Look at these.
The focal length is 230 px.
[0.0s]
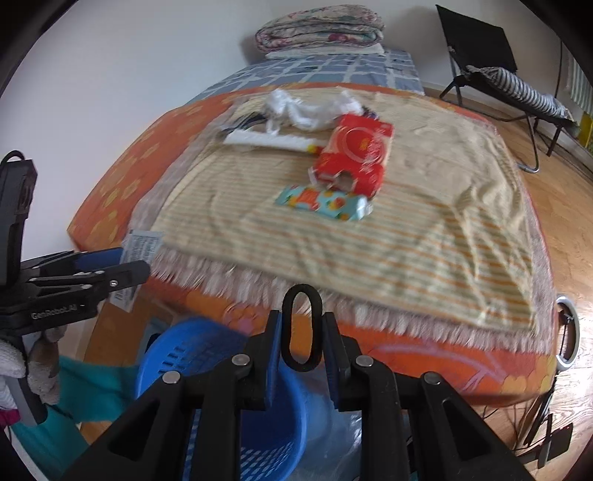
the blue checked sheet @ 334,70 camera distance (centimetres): 64.4
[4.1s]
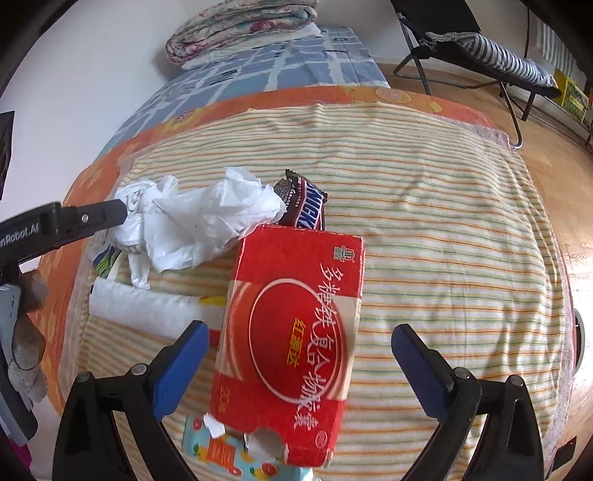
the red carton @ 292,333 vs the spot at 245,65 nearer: red carton @ 292,333
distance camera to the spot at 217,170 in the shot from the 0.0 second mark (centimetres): 32.5
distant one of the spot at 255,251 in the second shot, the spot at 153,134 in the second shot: spot at 153,134 in the second shot
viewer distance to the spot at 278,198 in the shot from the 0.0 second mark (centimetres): 26.7
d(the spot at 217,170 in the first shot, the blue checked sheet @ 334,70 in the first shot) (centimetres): 70.9
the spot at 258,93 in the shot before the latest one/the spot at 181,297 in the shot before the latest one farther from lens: spot at 258,93 in the shot before the latest one
